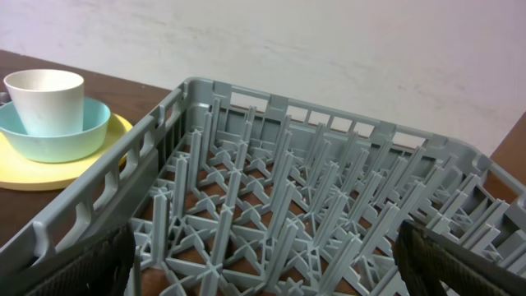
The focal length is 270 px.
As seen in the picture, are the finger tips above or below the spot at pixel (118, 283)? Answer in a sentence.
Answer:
The finger tips appear above the spot at pixel (118, 283) in the picture.
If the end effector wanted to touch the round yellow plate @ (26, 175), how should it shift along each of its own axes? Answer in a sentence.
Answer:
Move the gripper 266 mm to the left, 82 mm down and 184 mm forward.
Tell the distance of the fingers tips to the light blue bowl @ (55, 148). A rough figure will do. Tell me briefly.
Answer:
The light blue bowl is 317 mm away.
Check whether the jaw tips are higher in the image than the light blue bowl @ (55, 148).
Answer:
No.
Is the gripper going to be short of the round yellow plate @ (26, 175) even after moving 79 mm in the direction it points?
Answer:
yes
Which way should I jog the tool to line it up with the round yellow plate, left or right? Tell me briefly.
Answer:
Left, judging by the image.
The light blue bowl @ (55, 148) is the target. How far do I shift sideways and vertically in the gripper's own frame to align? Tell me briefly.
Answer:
Shift 237 mm to the left and 57 mm down.
